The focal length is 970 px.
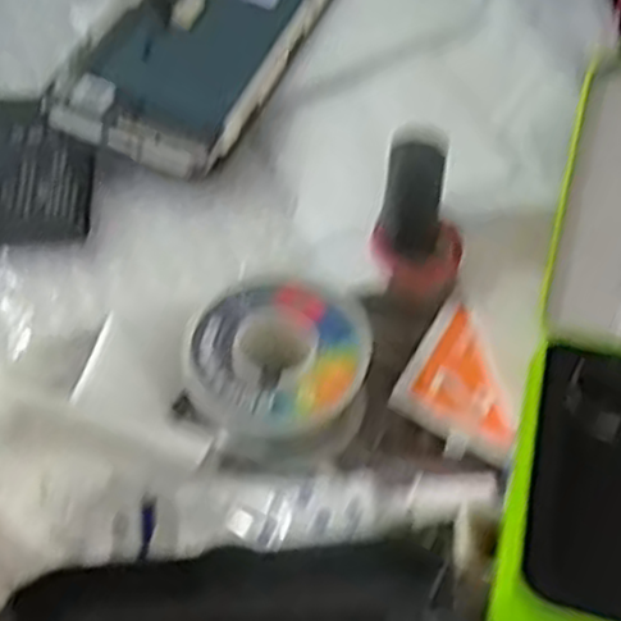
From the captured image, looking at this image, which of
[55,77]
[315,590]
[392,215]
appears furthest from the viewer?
[55,77]

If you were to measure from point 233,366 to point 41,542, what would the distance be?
72mm

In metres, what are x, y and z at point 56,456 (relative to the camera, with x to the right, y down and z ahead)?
(-0.071, 0.041, 0.271)

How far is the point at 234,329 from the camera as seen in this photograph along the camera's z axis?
0.287 meters

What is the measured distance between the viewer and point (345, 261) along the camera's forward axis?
305 mm

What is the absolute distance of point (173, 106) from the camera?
0.324 metres

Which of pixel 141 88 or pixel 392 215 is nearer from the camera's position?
pixel 392 215

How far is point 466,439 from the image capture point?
300 mm

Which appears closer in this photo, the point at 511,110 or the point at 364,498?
the point at 364,498

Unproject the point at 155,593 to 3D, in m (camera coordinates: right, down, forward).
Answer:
(-0.040, 0.073, 0.254)

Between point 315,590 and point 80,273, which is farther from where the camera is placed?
point 80,273

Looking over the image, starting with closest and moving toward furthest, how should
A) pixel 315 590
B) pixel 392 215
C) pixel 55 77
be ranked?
1. pixel 315 590
2. pixel 392 215
3. pixel 55 77

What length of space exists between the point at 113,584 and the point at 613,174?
7.78 inches

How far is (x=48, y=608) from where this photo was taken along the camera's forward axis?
243 millimetres

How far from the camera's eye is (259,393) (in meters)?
0.276

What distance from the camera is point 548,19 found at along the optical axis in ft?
1.213

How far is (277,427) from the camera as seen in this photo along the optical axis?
27.2 cm

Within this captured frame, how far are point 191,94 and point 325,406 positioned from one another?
0.123 m

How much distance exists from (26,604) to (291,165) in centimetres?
16.1

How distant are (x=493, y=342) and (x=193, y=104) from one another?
127 mm

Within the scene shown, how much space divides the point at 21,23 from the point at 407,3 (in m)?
0.145

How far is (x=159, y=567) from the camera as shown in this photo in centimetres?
25.6

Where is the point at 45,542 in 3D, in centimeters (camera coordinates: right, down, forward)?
(-7.4, 6.5, 27.1)
